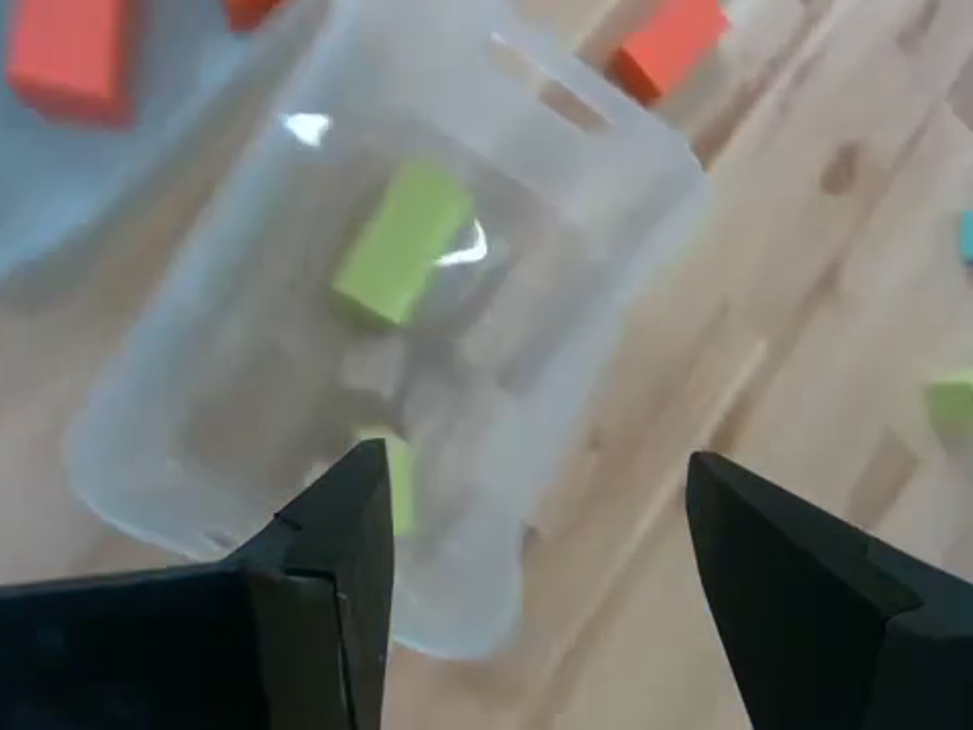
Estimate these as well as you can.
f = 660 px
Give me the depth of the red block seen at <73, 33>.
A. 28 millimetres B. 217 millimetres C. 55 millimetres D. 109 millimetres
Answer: B
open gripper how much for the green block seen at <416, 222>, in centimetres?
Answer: 3.0 centimetres.
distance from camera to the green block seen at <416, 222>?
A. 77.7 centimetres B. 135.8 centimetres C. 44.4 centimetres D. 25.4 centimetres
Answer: D
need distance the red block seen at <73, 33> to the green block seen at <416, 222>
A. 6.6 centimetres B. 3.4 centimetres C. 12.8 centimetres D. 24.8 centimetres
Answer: C
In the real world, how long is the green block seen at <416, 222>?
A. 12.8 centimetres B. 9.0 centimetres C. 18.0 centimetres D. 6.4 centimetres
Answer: D
